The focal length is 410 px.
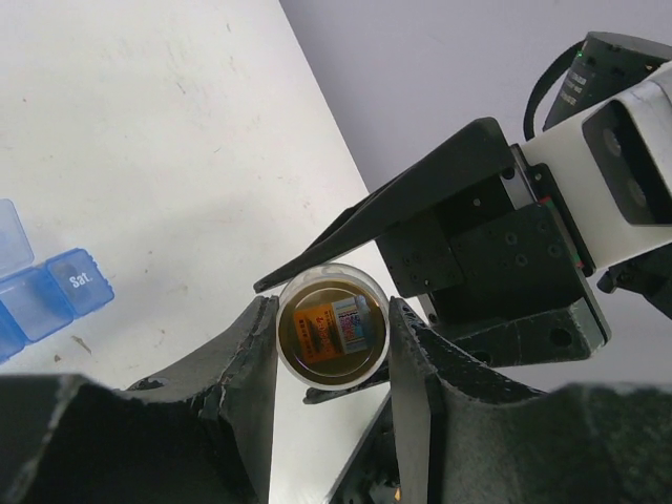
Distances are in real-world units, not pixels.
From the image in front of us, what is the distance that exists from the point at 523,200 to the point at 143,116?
1.071 feet

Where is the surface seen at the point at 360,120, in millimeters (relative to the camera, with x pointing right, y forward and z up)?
(40, 680, 225)

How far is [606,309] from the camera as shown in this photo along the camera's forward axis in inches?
23.93

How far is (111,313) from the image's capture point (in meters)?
0.28

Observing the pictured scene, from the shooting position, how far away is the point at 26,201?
263 mm

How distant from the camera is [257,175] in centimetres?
45.8

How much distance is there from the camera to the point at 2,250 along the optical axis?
0.22 metres

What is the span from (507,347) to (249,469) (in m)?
0.12

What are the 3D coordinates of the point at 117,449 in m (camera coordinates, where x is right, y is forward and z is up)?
(-0.022, 0.041, -0.019)

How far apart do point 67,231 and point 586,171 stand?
0.997 ft

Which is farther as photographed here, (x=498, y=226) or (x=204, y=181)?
(x=204, y=181)

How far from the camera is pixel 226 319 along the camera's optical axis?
14.23 inches

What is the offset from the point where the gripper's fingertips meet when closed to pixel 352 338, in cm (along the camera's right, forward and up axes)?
(0.5, -0.9, -1.0)

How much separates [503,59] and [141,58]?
1.523 ft

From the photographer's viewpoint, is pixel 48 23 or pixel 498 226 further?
pixel 48 23

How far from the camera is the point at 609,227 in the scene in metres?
0.15

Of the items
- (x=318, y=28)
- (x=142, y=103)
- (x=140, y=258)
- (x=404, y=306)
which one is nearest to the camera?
(x=404, y=306)

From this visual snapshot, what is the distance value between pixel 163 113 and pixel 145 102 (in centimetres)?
1.8

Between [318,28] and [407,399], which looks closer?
[407,399]

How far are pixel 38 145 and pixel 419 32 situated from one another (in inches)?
20.66

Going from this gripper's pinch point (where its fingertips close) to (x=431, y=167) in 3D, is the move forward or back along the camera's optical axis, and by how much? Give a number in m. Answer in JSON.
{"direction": "forward", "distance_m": 0.019}

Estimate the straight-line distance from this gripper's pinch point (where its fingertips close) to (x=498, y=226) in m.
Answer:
0.08

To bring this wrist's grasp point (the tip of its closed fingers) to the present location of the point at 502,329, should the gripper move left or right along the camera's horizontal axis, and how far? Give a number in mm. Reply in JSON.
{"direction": "right", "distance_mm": 67}

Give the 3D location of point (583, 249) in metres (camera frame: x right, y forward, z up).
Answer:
(0.098, 0.163, 0.003)

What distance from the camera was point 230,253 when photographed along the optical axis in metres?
0.39

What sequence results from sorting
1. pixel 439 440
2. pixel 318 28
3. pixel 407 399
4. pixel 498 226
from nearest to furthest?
pixel 439 440 < pixel 407 399 < pixel 498 226 < pixel 318 28

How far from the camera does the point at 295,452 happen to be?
376mm
